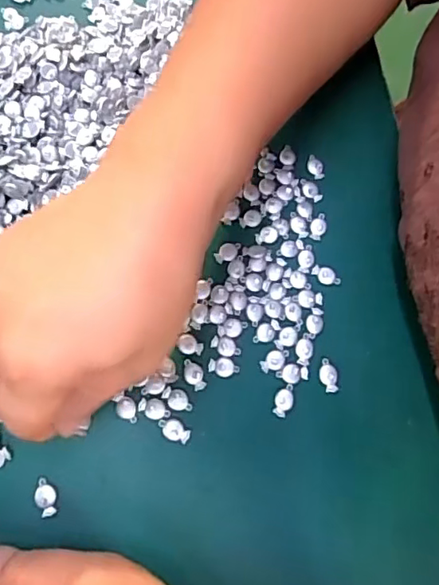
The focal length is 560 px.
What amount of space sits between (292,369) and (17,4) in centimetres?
26.0

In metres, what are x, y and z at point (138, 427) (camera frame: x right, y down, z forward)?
(-0.036, 0.055, 0.260)

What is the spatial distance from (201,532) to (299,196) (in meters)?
0.159

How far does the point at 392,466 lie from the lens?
0.873 feet

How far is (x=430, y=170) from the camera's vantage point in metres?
0.227

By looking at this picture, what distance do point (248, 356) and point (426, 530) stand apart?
10.0cm

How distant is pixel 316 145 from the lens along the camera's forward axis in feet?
0.970

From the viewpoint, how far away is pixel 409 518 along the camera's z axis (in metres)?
0.262

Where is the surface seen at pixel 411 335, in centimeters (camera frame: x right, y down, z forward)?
(9.1, 1.6, 27.8)

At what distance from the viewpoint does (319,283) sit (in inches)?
10.99

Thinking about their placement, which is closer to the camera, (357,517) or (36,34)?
(357,517)

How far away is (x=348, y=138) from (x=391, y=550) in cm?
19.2

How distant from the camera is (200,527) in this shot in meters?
0.255

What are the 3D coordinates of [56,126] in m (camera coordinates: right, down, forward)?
(-0.086, -0.089, 0.277)

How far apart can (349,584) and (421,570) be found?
1.20 inches

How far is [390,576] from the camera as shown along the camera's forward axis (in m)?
0.257

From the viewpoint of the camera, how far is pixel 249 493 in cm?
26.0

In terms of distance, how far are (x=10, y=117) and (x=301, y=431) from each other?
0.207 meters

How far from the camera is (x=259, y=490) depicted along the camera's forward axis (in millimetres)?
260
